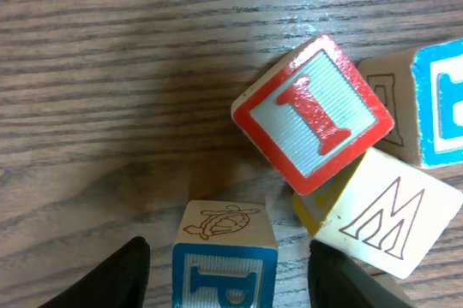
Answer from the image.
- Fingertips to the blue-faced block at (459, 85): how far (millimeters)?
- 82 mm
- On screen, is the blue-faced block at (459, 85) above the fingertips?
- yes
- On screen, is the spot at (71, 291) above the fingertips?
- no
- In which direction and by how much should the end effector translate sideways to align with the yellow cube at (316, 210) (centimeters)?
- 2.8 cm to the right
